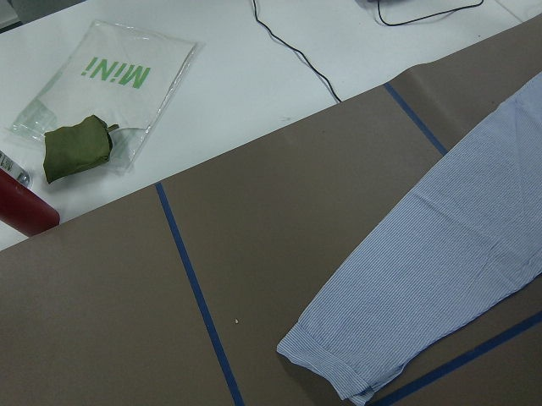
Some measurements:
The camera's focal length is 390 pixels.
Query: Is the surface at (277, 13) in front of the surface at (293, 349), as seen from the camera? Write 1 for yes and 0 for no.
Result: 0
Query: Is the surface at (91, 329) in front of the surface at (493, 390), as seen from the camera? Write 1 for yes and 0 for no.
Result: 0
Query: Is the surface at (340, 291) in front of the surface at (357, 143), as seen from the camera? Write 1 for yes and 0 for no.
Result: 1
